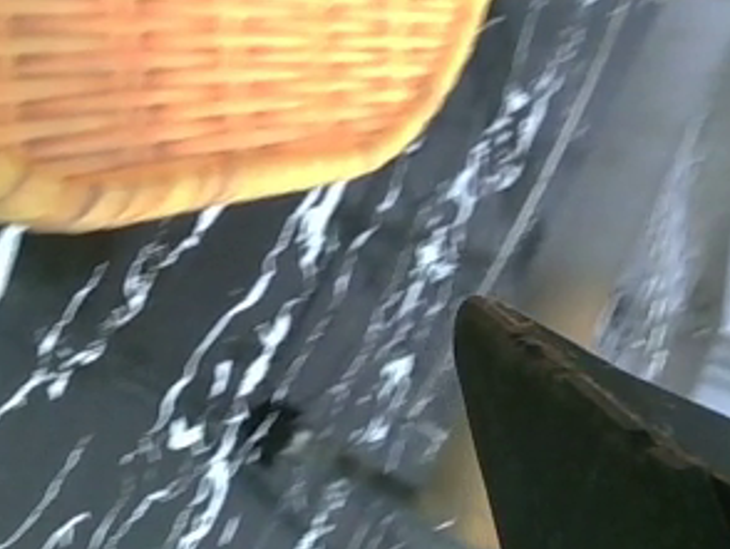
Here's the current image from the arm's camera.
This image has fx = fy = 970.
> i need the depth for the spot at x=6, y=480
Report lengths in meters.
0.225 meters, roughly.
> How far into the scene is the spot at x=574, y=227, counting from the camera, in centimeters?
Close to 36.7 centimeters.
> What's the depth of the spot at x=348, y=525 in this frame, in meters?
Approximately 0.435 meters.
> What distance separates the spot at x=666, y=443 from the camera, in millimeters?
Around 96 millimeters.
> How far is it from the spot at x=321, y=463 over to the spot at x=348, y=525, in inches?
Close to 2.4 inches.
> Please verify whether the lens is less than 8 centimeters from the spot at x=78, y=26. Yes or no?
No
